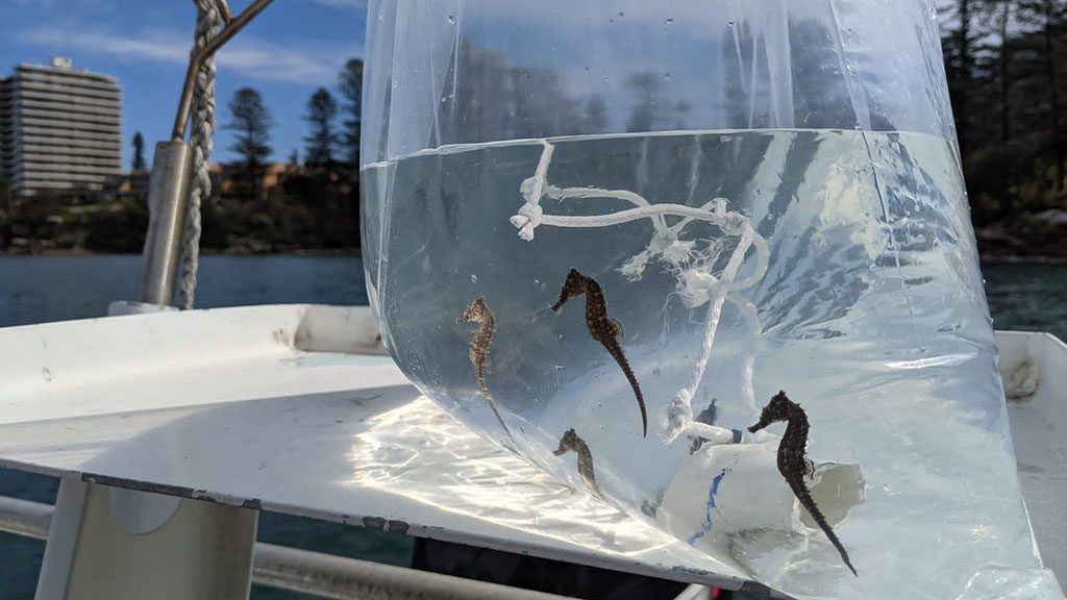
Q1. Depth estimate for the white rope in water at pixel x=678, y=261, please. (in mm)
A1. 463 millimeters.

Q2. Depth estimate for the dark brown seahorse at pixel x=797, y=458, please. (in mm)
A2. 435 millimeters.

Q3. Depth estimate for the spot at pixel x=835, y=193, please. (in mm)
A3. 455 millimeters.

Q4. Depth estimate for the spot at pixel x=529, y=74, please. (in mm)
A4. 508 millimeters.

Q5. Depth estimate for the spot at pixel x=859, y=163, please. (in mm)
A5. 457 millimeters.

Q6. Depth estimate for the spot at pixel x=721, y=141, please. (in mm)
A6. 467 millimeters.

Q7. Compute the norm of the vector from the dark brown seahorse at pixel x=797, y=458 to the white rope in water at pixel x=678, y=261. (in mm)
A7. I'd say 95 millimeters.

